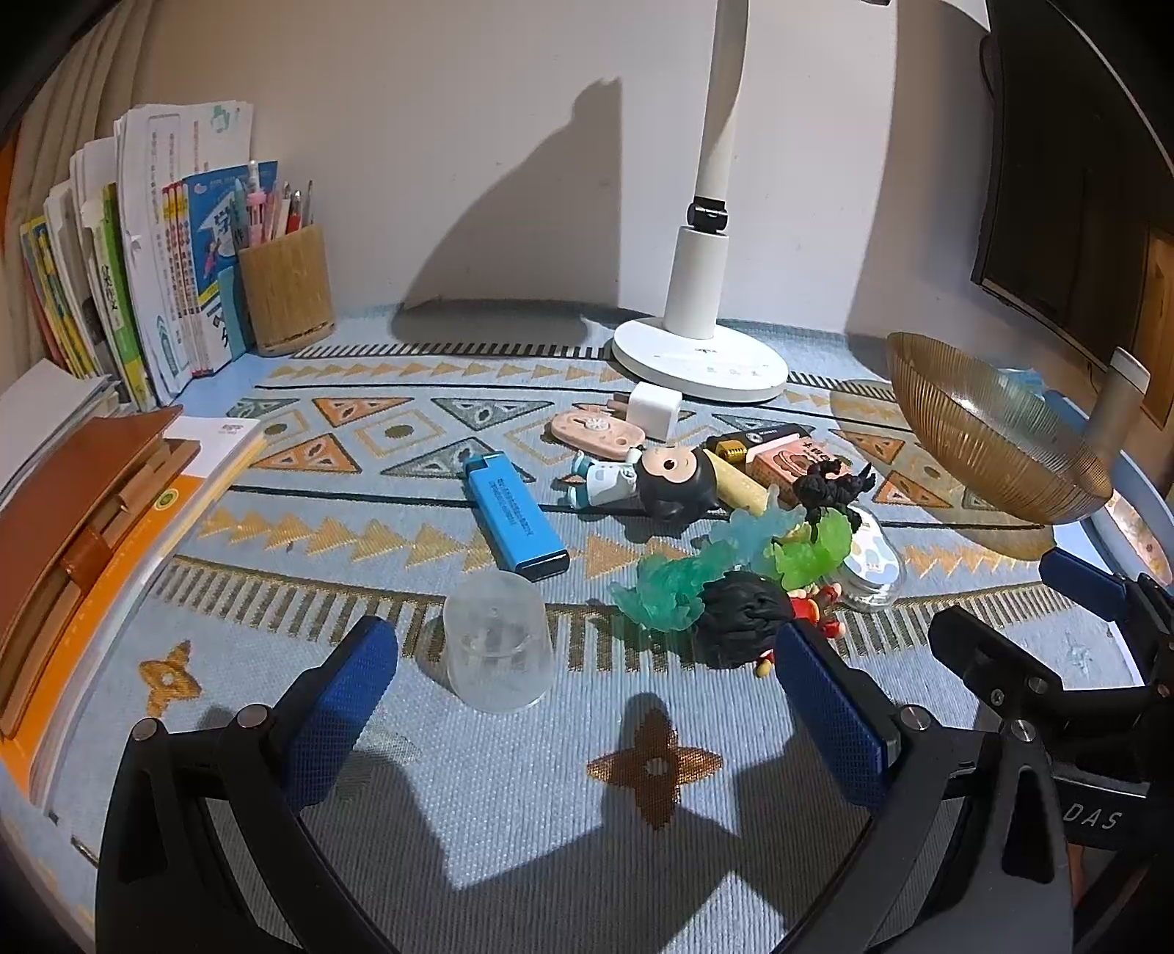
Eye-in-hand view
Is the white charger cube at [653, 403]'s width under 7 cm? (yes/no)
yes

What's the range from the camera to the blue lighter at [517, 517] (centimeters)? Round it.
roughly 20 cm

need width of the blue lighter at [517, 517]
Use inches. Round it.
roughly 1 in

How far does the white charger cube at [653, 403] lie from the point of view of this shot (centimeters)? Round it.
roughly 27 cm

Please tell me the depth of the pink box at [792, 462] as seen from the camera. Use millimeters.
roughly 237 mm

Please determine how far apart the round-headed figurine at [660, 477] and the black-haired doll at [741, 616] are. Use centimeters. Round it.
roughly 8 cm

